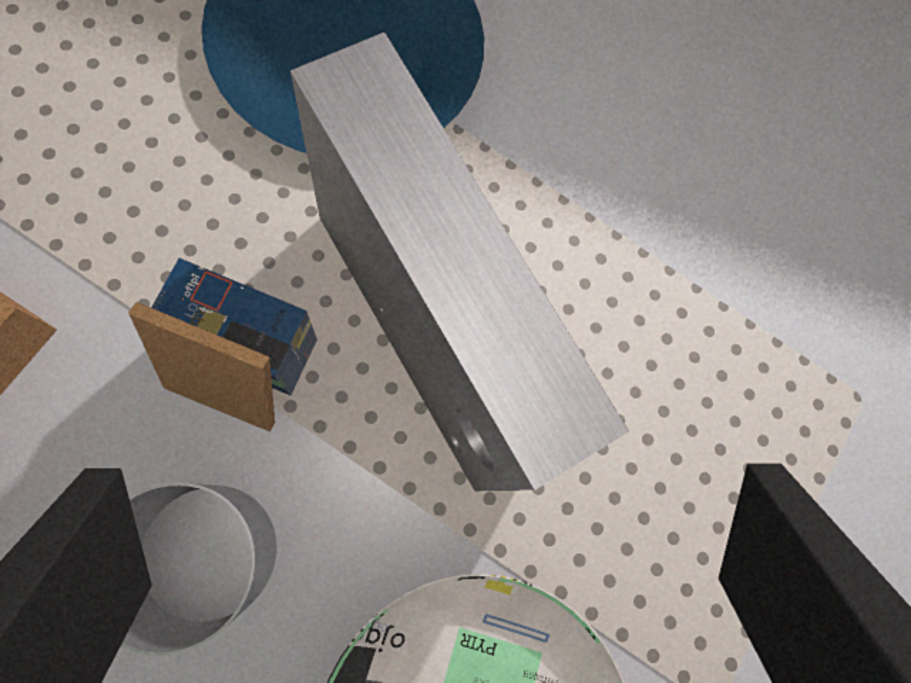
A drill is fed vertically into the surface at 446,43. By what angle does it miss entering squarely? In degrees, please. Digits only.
18
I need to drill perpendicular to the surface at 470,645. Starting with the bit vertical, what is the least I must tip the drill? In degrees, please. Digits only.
0
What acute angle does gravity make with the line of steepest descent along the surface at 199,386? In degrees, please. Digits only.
15
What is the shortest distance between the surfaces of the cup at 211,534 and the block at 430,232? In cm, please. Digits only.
11.3
